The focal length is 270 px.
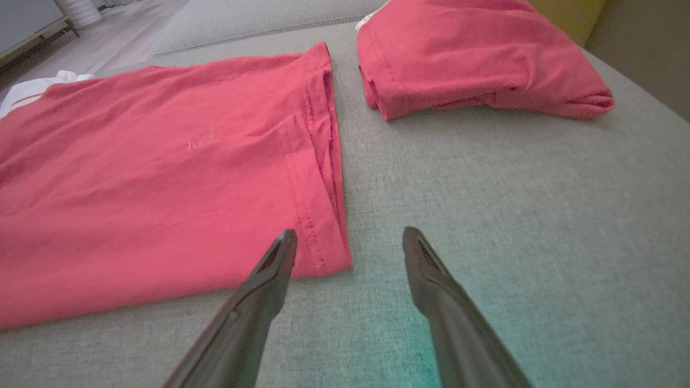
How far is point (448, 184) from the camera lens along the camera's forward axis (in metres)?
0.148

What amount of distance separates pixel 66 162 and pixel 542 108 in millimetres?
330

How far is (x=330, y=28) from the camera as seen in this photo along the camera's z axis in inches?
12.15

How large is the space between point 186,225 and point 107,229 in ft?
0.154

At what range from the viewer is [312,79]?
0.184 meters

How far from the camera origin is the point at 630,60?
0.422m

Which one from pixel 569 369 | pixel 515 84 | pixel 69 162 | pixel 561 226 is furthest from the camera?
pixel 69 162

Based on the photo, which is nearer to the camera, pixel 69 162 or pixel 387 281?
pixel 387 281

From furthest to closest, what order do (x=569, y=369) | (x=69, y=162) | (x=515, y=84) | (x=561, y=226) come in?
(x=69, y=162)
(x=515, y=84)
(x=561, y=226)
(x=569, y=369)

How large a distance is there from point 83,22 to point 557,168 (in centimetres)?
362.2

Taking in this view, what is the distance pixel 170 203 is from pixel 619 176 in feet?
0.835

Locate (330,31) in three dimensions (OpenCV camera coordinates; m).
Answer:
(-0.017, -0.210, 0.299)

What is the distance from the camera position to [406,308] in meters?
0.114

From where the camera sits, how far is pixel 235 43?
314mm

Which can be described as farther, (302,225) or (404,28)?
(404,28)

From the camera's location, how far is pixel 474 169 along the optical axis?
15.2 cm

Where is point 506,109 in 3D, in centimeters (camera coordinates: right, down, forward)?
(11.1, -7.3, 18.0)

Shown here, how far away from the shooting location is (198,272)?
0.406ft

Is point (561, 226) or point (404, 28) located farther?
point (404, 28)

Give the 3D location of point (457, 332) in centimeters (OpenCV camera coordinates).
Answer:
(2.7, 2.9, 6.4)

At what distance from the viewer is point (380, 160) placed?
161mm

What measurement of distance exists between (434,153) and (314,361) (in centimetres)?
13.0

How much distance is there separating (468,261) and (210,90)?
228 millimetres
